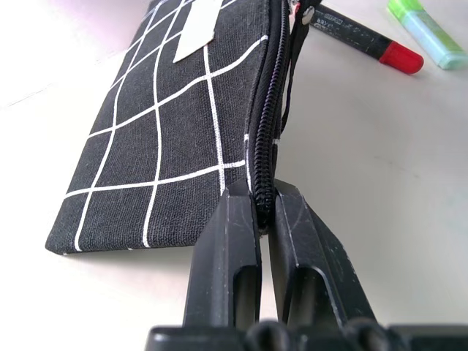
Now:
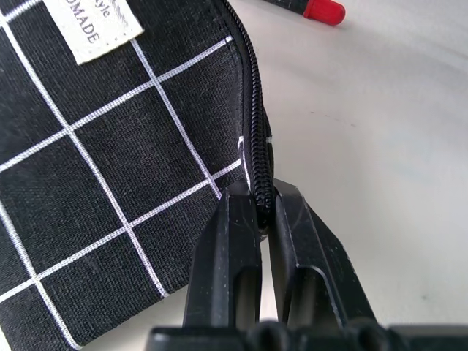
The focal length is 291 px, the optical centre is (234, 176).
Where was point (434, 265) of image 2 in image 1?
out of view
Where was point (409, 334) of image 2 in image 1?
on the gripper
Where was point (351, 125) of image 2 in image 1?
[413, 174]
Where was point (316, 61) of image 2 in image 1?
[386, 107]
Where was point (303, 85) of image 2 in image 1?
[369, 128]
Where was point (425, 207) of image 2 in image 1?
out of view
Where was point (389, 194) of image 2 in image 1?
[443, 250]
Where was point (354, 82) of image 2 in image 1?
[422, 132]
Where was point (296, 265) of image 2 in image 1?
on the gripper
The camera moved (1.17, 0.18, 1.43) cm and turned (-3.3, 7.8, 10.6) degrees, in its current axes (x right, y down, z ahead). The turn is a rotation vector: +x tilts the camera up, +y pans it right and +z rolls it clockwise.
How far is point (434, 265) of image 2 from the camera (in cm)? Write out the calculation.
Same point in image 1: out of view, so can't triangulate
Estimated depth ~ 14.4 cm
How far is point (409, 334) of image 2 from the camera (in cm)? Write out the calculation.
Same point in image 1: it moves with the camera, so can't triangulate
Estimated depth ~ 4.2 cm
